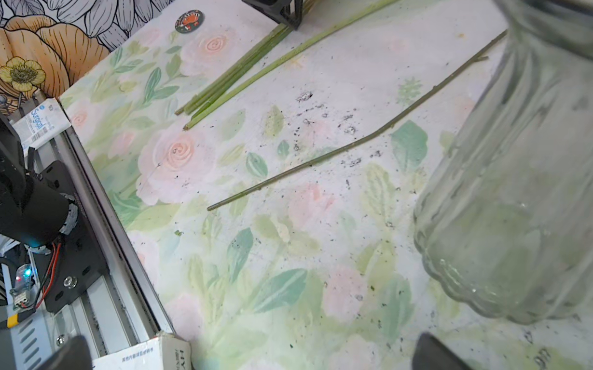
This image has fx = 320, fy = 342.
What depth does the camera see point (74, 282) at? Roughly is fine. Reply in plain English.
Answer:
Roughly 311 mm.
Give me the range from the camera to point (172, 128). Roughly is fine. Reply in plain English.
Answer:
About 396 mm from the camera.
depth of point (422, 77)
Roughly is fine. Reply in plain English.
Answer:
It's about 346 mm away.
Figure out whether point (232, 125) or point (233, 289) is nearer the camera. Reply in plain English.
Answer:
Point (233, 289) is nearer.
